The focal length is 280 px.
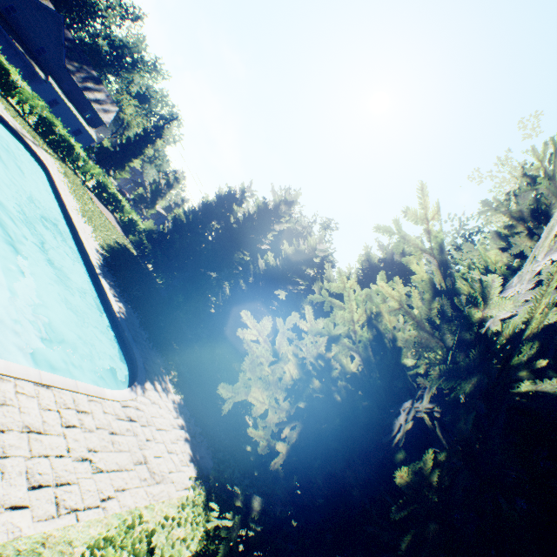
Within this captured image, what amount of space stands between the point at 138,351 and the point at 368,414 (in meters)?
8.40

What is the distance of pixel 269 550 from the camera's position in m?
3.74

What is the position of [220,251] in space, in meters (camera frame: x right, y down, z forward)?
(-4.53, -2.14, 21.78)

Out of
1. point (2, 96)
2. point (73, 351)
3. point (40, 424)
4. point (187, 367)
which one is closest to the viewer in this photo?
point (40, 424)

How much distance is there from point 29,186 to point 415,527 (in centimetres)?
2341

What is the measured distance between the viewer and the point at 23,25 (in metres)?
42.0

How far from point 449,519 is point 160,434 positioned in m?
6.75

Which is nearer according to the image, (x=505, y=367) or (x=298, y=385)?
(x=505, y=367)

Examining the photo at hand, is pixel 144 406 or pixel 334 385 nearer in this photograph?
pixel 334 385

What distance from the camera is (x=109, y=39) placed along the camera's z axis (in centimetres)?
6844

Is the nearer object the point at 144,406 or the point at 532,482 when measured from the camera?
the point at 532,482

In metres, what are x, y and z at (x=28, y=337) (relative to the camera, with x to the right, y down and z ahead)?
(-8.10, 1.90, 9.02)

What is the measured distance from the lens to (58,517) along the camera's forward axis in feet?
12.0

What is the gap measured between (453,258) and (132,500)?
27.3 meters

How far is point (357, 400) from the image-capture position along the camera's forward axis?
4730 mm

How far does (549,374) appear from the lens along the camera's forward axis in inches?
175

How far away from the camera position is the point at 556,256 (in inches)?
161

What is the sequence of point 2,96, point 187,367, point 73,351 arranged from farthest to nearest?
1. point 2,96
2. point 187,367
3. point 73,351

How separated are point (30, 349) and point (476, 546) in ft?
37.3

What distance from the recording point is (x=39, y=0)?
43500 millimetres

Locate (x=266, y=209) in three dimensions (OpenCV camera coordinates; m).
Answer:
(-0.96, -5.66, 22.78)

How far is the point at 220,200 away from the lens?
82.5 ft

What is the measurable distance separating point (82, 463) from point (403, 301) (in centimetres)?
614
